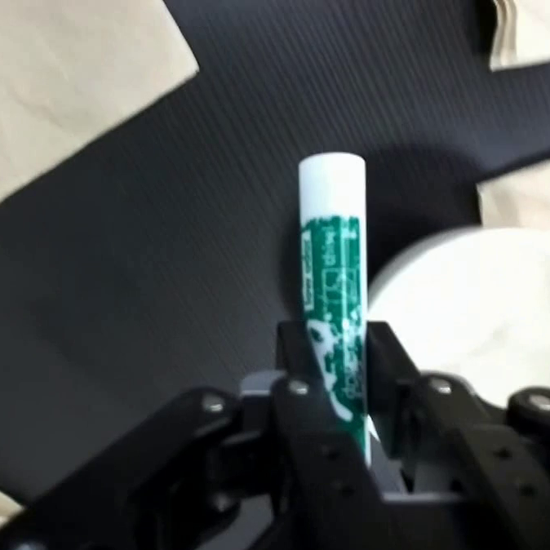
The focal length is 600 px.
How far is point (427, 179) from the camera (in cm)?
31.0
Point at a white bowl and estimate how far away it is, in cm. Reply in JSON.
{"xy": [496, 300], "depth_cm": 32.8}
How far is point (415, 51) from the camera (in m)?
0.286
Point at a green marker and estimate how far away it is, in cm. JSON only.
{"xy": [333, 172], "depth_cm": 16.1}
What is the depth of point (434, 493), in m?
0.099
